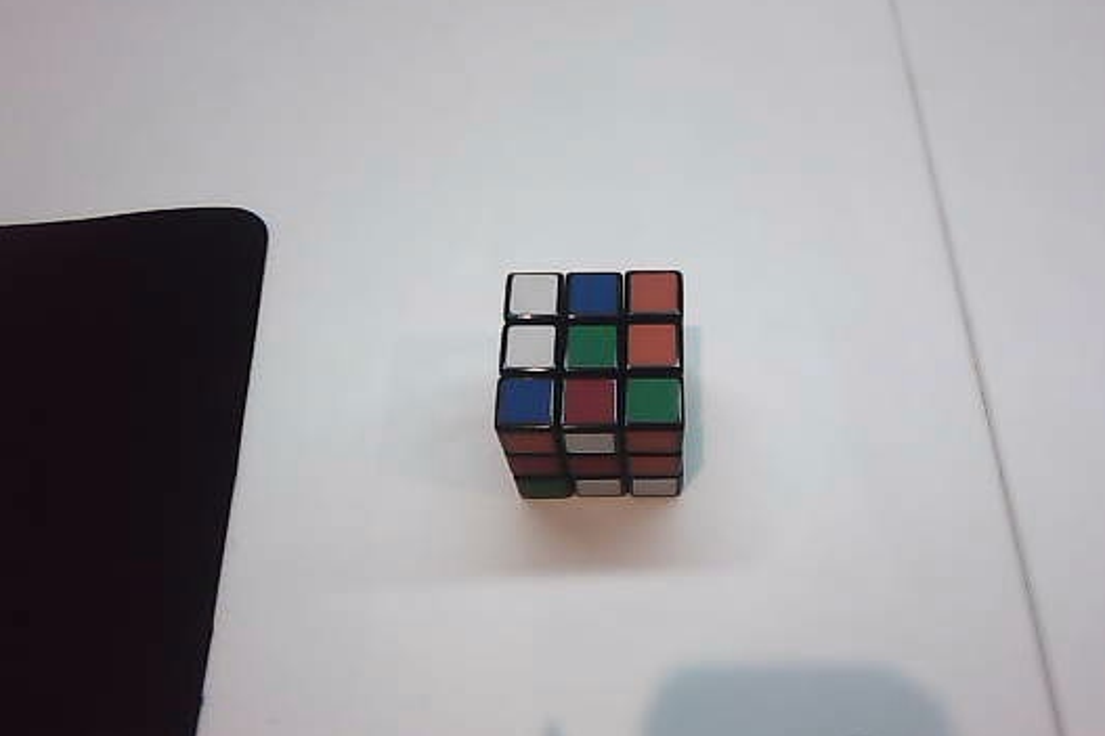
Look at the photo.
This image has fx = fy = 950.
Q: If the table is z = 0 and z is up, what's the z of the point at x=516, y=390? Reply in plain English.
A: Measured up from the table, the point at x=516, y=390 is at 6.0 centimetres.
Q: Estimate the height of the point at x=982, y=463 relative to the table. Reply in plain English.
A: The point at x=982, y=463 is 0.0 centimetres above the table.
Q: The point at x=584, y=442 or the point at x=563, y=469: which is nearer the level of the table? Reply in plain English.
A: The one that's lower is the point at x=563, y=469.
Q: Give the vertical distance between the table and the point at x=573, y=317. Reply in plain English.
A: Measured up from the table, the point at x=573, y=317 is at 6.0 centimetres.
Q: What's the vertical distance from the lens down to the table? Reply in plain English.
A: The lens's height over the table is 31.5 centimetres.
